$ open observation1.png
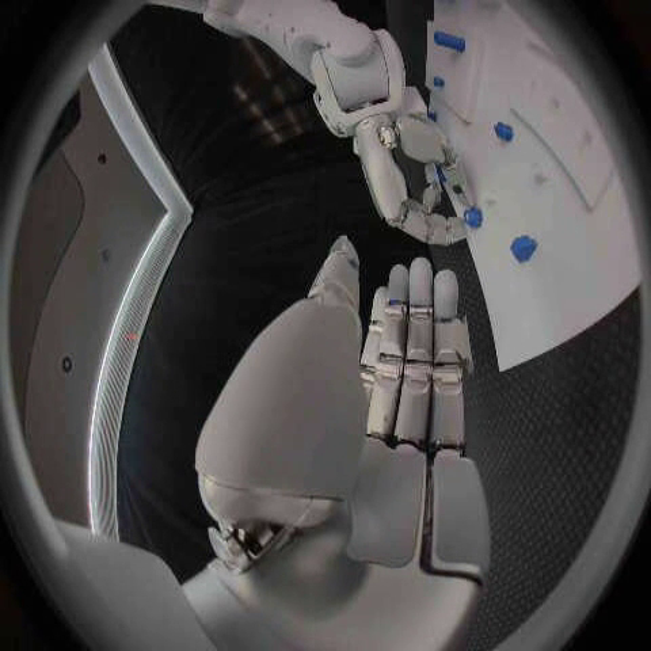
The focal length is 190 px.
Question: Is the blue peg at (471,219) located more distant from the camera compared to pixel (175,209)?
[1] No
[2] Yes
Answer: 1

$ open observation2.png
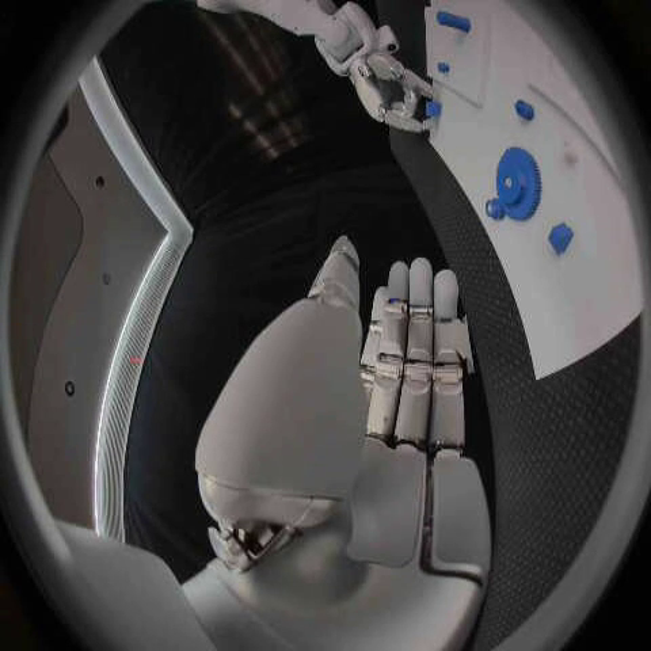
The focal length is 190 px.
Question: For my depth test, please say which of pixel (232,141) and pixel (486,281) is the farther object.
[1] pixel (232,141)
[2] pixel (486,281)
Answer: 1

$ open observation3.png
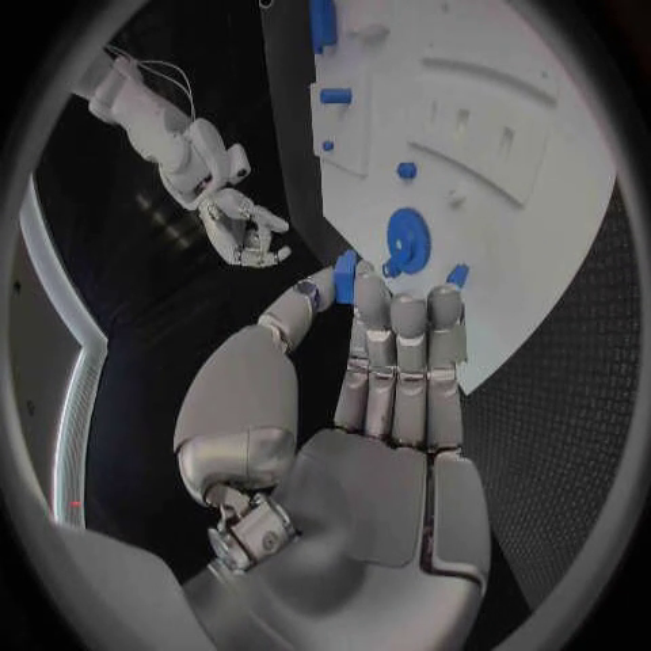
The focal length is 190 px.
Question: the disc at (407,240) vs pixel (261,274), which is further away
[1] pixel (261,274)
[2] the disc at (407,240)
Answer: 1

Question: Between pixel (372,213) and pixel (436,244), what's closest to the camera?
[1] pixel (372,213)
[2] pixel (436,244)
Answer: 2

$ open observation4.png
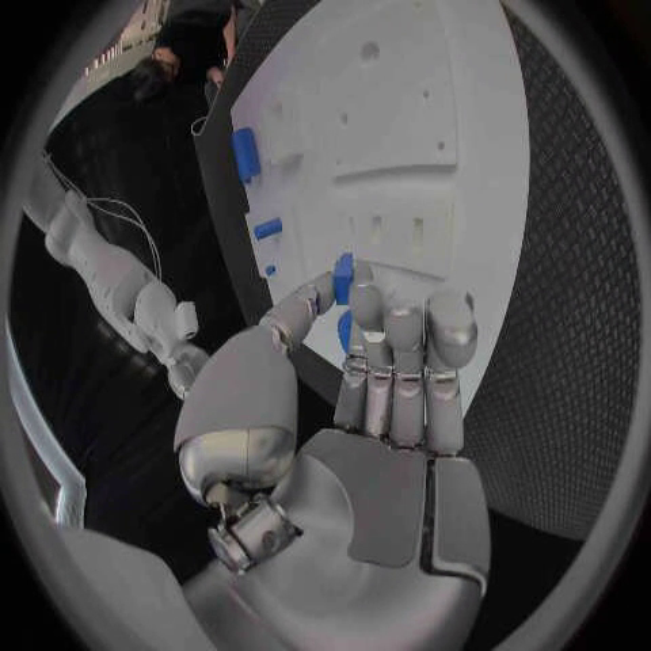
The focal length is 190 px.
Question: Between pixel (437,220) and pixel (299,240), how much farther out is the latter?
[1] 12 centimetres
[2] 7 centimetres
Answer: 1

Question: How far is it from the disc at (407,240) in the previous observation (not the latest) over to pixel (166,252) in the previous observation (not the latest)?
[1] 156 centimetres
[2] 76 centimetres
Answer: 1

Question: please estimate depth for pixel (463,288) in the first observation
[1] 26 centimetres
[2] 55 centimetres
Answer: 1

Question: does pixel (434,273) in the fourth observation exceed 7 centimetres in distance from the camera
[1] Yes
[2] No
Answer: 1

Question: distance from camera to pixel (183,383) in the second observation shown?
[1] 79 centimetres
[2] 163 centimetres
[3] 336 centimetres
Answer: 1

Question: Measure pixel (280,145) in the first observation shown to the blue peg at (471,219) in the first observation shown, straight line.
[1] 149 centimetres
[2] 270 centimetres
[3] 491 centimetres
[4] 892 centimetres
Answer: 1

